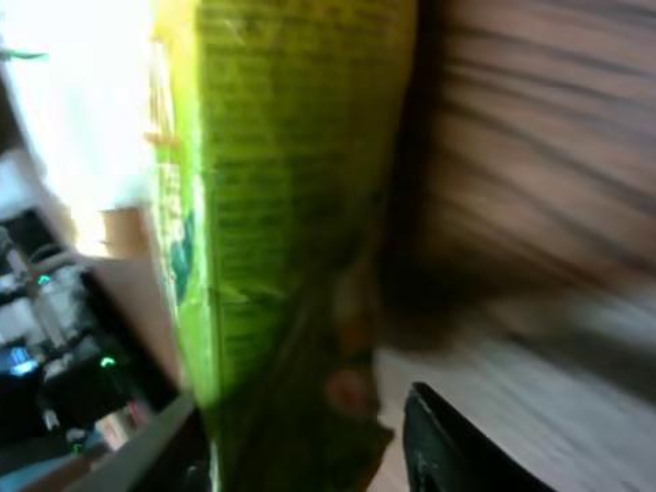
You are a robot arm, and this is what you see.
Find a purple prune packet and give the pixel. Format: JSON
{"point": null}
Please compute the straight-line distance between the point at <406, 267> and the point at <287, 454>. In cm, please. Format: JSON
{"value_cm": 5.1}
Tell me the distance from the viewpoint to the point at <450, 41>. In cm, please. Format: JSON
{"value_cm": 7.9}
